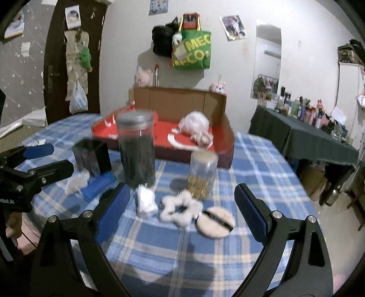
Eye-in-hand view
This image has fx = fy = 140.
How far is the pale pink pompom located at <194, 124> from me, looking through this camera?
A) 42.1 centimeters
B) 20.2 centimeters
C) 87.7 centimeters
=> A
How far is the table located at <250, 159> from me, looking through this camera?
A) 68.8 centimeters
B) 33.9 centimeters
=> B
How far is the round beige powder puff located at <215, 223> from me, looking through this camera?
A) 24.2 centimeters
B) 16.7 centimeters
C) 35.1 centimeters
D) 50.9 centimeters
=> B
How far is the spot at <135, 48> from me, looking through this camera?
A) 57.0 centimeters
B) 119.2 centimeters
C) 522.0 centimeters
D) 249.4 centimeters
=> B
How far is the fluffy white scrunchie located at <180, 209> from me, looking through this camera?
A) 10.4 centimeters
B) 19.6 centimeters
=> B
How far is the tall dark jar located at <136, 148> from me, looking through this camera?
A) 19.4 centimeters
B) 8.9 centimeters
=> A
